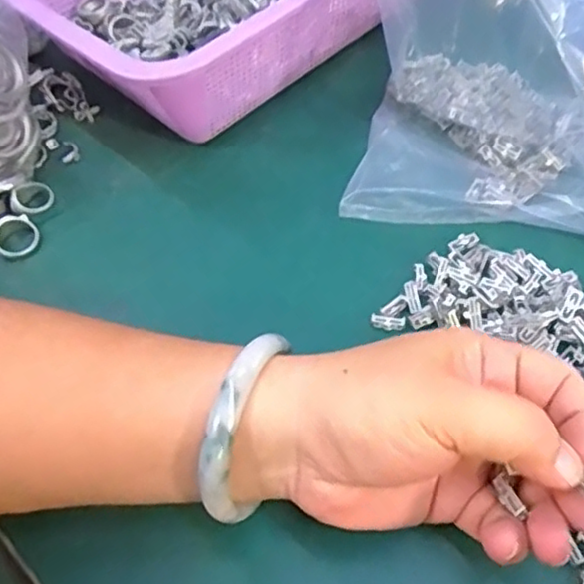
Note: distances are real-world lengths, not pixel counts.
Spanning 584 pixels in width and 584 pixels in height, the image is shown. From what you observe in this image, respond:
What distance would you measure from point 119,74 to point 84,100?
12.1cm

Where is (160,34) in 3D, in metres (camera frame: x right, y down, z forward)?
(-0.085, -0.168, 0.425)

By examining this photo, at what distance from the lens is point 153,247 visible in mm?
367

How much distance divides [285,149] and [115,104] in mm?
125

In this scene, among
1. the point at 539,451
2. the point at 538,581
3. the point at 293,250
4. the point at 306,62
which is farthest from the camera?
the point at 306,62

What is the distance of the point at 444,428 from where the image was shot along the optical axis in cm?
20.4

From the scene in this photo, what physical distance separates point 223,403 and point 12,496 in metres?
0.099

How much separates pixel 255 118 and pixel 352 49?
3.69 inches

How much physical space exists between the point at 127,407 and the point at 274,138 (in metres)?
0.220

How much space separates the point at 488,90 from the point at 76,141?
26.1 centimetres

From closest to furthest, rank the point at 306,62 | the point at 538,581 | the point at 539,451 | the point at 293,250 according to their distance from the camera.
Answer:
the point at 539,451, the point at 538,581, the point at 293,250, the point at 306,62

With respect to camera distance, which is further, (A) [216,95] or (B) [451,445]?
(A) [216,95]

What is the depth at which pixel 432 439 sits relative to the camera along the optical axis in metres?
0.205

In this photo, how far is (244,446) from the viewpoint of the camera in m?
0.230

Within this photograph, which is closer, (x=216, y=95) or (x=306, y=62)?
(x=216, y=95)

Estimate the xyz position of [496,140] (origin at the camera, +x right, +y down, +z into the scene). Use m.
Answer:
(0.118, -0.088, 0.367)

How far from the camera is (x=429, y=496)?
0.781 feet

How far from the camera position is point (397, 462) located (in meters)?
0.210

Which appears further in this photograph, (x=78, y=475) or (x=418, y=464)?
(x=78, y=475)

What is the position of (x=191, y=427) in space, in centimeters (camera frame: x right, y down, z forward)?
(-3.4, 4.5, 23.2)

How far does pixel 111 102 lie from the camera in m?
0.436

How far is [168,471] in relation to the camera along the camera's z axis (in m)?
0.244

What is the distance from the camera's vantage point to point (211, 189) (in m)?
0.384
